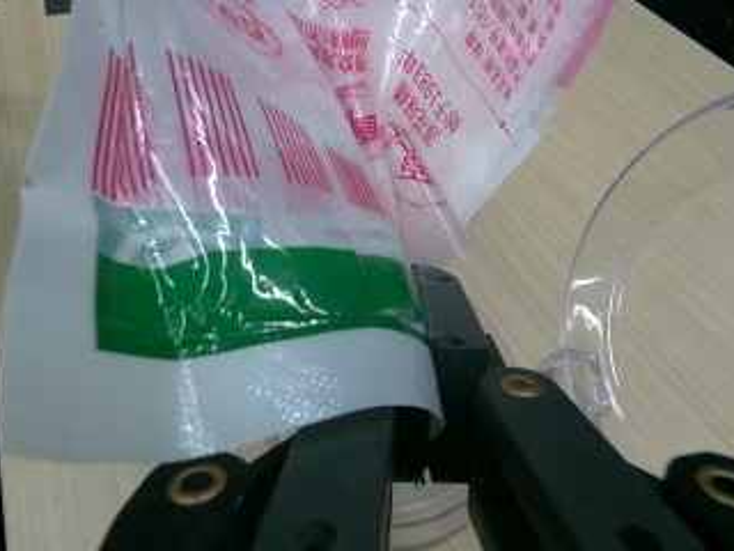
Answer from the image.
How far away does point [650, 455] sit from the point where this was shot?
22.6 centimeters.
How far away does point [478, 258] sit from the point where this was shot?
28.2 centimeters.
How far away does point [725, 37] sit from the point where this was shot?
145.3 centimeters.
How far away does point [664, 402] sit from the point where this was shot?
24.2 centimeters.
